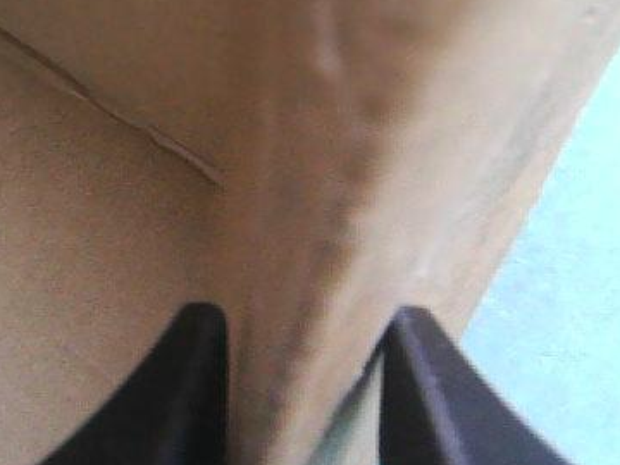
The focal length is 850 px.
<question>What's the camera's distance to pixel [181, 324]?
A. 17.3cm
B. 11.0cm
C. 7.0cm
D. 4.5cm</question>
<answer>B</answer>
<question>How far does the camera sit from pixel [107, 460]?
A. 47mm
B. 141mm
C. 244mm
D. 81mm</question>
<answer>D</answer>
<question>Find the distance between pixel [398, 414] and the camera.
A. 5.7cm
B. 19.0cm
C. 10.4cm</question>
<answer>C</answer>
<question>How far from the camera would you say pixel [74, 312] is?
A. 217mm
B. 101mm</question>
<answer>A</answer>
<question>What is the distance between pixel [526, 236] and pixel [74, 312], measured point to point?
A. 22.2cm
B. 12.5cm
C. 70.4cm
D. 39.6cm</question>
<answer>B</answer>
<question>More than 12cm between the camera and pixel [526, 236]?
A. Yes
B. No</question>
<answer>A</answer>
